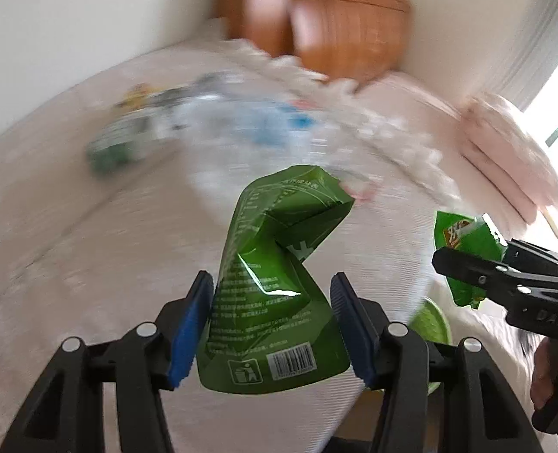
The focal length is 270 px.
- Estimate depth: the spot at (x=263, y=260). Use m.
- 0.100m or so.
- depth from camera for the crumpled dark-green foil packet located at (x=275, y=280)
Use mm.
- Looks like 99mm.
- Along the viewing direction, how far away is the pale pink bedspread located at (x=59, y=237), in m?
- Roughly 0.198m from the viewpoint.
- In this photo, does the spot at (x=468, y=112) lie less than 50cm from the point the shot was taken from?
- no
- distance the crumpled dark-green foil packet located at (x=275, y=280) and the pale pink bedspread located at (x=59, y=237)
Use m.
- Looks like 0.237m.
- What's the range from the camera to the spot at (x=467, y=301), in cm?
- It's roughly 16.2cm from the lens.
